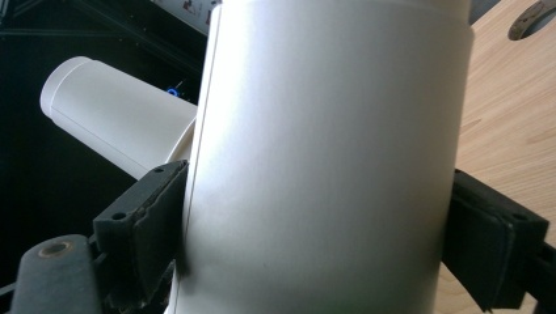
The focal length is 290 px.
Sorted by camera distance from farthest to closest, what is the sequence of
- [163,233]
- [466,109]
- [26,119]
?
[26,119] → [466,109] → [163,233]

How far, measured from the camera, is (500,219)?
0.06 meters

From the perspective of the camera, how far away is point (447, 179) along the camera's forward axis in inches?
2.56

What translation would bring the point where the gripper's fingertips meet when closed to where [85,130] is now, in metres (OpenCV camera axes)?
(-0.151, -0.026, 0.097)

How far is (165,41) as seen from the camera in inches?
70.35

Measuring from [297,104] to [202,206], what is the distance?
3.1 cm

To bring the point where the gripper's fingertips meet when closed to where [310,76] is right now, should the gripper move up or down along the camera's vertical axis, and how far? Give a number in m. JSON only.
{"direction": "up", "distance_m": 0.022}

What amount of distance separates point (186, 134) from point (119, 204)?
0.495ft

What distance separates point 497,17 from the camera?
344 mm

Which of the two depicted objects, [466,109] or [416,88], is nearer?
[416,88]

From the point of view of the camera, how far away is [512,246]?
61 millimetres

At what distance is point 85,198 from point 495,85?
2204 mm

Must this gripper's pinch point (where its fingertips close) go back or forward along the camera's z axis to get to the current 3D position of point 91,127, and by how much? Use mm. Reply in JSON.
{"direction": "forward", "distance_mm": 95}

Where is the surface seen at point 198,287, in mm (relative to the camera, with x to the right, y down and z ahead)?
(-19, 31, 67)

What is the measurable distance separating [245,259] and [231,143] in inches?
0.99

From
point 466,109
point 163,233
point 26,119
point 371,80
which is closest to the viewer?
point 371,80

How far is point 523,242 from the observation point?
0.201ft

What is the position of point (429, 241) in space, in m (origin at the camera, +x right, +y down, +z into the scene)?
(0.035, 0.020, 0.065)

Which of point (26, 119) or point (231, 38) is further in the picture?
point (26, 119)

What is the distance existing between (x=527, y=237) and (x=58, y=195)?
2338mm

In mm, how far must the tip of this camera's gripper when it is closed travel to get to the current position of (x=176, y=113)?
142

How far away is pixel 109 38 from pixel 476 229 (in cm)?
213.9

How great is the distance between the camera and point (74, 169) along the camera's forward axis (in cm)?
183.8

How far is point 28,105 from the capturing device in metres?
1.72

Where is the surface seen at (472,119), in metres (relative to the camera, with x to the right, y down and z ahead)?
(0.203, -0.039, 0.295)

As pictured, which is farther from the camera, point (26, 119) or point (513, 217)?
point (26, 119)

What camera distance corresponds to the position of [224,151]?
2.39 inches
